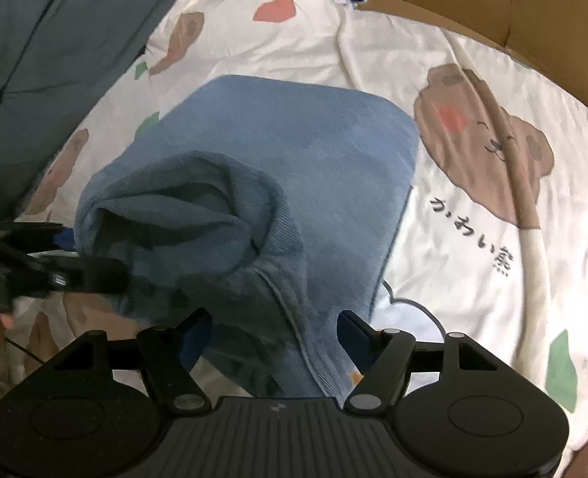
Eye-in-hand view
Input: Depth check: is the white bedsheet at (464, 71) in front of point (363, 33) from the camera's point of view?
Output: Yes.
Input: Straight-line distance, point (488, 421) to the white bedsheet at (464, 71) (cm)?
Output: 40.5 cm.
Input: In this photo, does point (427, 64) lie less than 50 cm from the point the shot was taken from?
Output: Yes.
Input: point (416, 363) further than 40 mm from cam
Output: Yes.
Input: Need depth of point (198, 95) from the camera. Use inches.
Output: 10.8 in.
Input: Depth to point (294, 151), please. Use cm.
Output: 23.8 cm.
